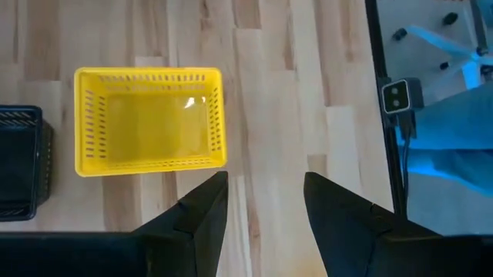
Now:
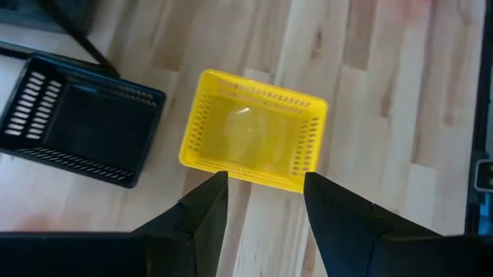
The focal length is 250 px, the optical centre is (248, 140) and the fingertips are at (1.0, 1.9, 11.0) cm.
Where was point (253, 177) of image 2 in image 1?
[174, 166]
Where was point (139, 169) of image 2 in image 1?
[38, 196]
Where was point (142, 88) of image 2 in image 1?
[9, 108]
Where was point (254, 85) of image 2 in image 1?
[145, 72]
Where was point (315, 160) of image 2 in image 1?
[223, 130]
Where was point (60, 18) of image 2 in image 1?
out of view
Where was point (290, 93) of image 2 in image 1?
[186, 70]
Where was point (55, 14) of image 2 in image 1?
out of view
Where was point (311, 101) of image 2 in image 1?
[204, 72]
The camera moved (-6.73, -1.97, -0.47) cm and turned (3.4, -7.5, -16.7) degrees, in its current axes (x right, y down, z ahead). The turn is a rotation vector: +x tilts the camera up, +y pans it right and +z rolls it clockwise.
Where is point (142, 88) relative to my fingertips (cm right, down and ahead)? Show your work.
In image 1: (9, 108)
Lens distortion: small
Corrected for the turn = (9, 108) rotated by (-3.4, 7.5, 16.7) degrees = (81, 70)
Parallax in x = 81 - 142 = -61 px
Pixels from centre = 81 - 248 = -167 px
Depth = (focal length * move right - pixels from centre * move ahead) / parallax = (250 * (-6.73) - (-167) * (-0.47)) / (-61) = (-1682.5 - 78.49) / (-61) = -1760.99 / (-61) = 28.9 cm
Right of the camera = (x - centre x) * depth / focal length = (142 - 248) * 28.9 / 250 = -12.3 cm
Down from the camera = (y - centre y) * depth / focal length = (88 - 140) * 28.9 / 250 = -6.0 cm
From the fingertips = (right, down, depth) - fingertips = (-12.3, -6.0, 28.9) - (1.0, 1.9, 11.0) = (-13.3, -7.9, 17.9) cm
If I closed now, would that point be between the fingertips? no
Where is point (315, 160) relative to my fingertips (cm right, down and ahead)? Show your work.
In image 1: (223, 130)
Lens distortion: small
Corrected for the turn = (223, 130) rotated by (-3.4, 7.5, 16.7) degrees = (257, 143)
Parallax in x = 257 - 315 = -58 px
Pixels from centre = 257 - 248 = 9 px
Depth = (focal length * move right - pixels from centre * move ahead) / parallax = (250 * (-6.73) - 9 * (-0.47)) / (-58) = (-1682.5 - (-4.23)) / (-58) = -1678.27 / (-58) = 28.9 cm
Right of the camera = (x - centre x) * depth / focal length = (315 - 248) * 28.9 / 250 = 7.7 cm
Down from the camera = (y - centre y) * depth / focal length = (160 - 140) * 28.9 / 250 = 2.3 cm
From the fingertips = (right, down, depth) - fingertips = (7.7, 2.3, 28.9) - (1.0, 1.9, 11.0) = (6.7, 0.4, 17.9) cm
If I closed now, would that point be between the fingertips? no
